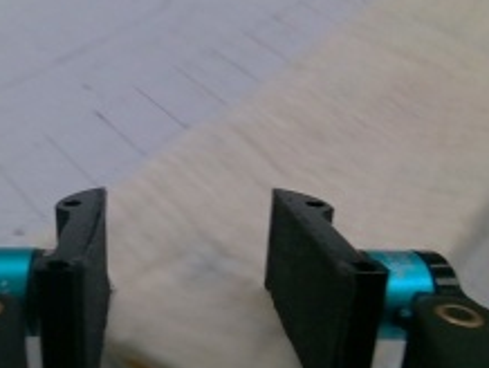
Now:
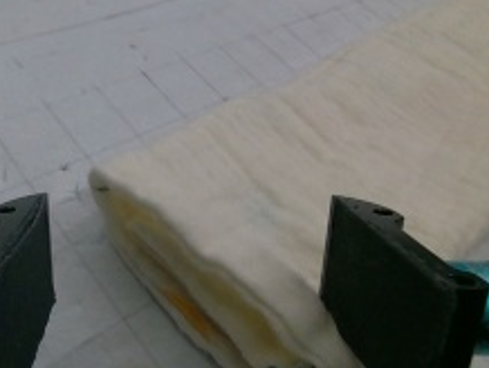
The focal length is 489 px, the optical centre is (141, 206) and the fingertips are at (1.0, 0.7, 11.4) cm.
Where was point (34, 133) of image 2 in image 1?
out of view
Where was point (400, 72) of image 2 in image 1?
[365, 71]
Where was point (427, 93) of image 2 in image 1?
[395, 91]
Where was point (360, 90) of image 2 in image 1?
[320, 101]
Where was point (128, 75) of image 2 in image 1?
[83, 118]
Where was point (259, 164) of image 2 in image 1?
[205, 213]
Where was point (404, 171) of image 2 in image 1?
[366, 194]
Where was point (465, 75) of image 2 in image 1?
[443, 56]
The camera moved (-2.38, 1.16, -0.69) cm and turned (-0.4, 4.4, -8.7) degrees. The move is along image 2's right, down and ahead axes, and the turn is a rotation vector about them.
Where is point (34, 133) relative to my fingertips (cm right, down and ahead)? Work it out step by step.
Match in image 1: out of view, so can't triangulate
Depth: about 14.9 cm
Right of the camera = (x - centre x) * depth / focal length = (34 - 141) * 14.9 / 489 = -3.3 cm
Down from the camera = (y - centre y) * depth / focal length = (133 - 206) * 14.9 / 489 = -2.2 cm
Offset = (right, down, depth) - fingertips = (-3.3, -2.2, 14.9) - (1.0, 0.7, 11.4) = (-4.3, -2.9, 3.5) cm
Is that point where the fingertips would close? no
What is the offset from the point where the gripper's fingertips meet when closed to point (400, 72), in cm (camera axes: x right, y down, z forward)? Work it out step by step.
Match in image 1: (365, 71)
Lens distortion: small
Without the rotation = (365, 71) rotated by (0.4, -4.4, 8.7) degrees = (339, 103)
Parallax in x = 339 - 400 = -61 px
Pixels from centre = 339 - 141 = 198 px
Depth = (focal length * move right - pixels from centre * move ahead) / parallax = (489 * (-2.38) - 198 * (-0.69)) / (-61) = (-1163.82 - (-136.62)) / (-61) = -1027.2 / (-61) = 16.8 cm
Right of the camera = (x - centre x) * depth / focal length = (400 - 141) * 16.8 / 489 = 8.9 cm
Down from the camera = (y - centre y) * depth / focal length = (72 - 206) * 16.8 / 489 = -4.6 cm
Offset = (right, down, depth) - fingertips = (8.9, -4.6, 16.8) - (1.0, 0.7, 11.4) = (7.9, -5.3, 5.4) cm
Is that point where the fingertips would close? no
